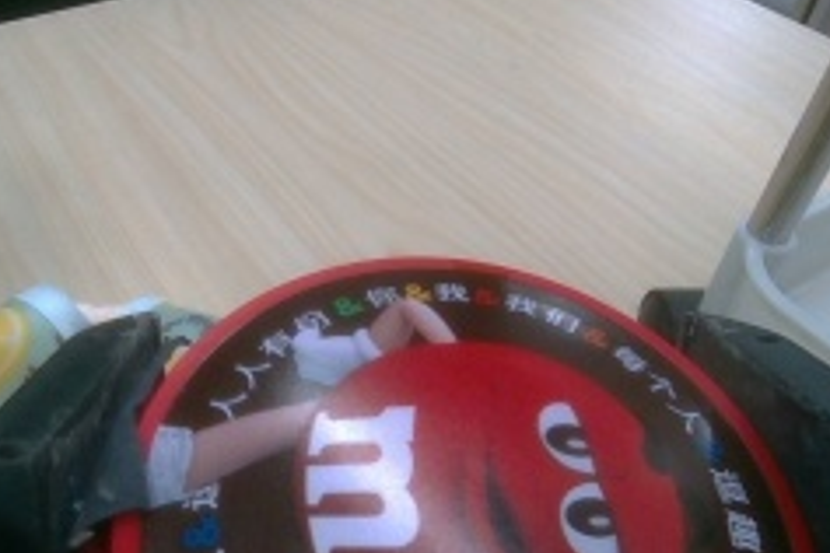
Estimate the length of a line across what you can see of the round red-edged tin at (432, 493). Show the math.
Physical size ≈ 6.0 cm
Edges: (190, 493), (786, 493)
Apparent size = 786 − 190 = 596 px
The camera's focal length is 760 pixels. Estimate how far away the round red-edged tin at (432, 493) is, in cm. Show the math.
Distance = focal length × physical size / apparent size = 760 × 6.0 / 596 = 7.7 cm
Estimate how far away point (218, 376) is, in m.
0.082
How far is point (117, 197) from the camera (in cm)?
33.6
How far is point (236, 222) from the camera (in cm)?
32.8
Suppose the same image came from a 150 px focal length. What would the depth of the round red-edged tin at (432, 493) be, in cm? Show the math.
Distance = focal length × physical size / apparent size = 150 × 6.0 / 596 = 1.5 cm
